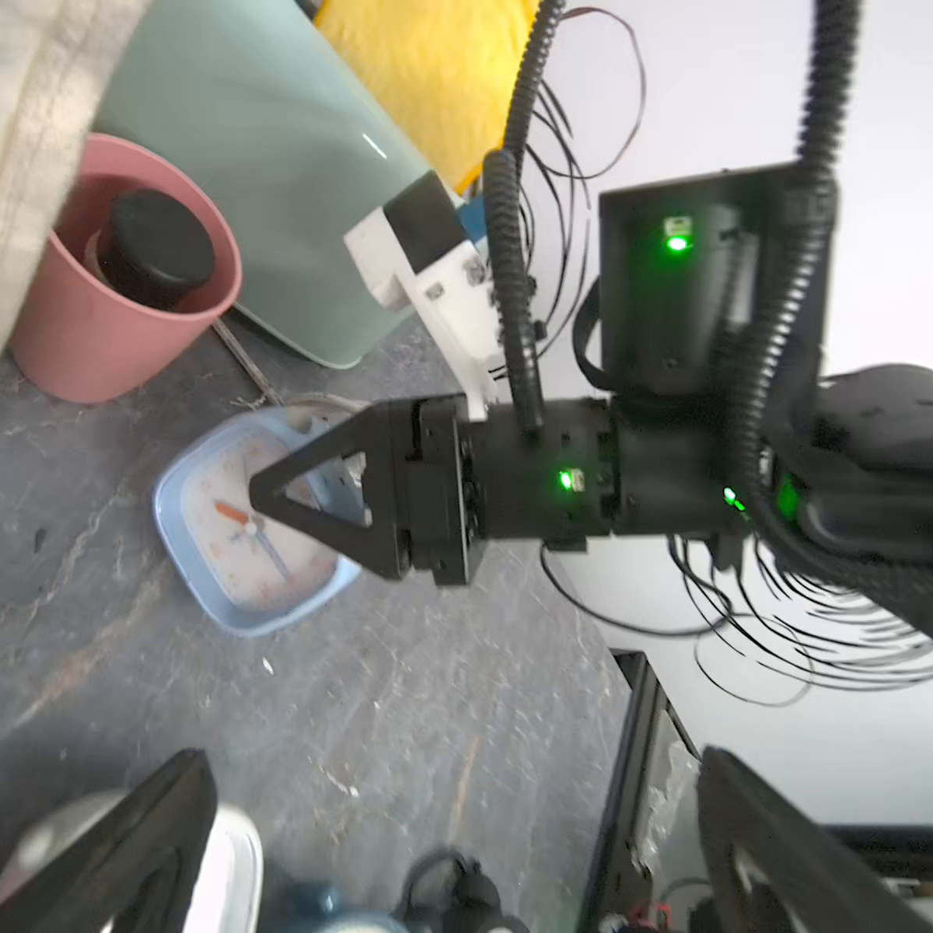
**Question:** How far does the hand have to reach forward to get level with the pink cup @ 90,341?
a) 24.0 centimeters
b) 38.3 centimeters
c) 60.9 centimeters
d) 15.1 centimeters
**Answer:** d

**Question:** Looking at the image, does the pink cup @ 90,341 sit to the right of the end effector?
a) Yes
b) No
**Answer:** b

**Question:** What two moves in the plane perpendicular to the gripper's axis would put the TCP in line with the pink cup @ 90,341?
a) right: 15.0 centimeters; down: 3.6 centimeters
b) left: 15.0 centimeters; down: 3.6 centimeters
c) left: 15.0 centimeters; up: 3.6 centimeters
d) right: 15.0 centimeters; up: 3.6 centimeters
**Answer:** c

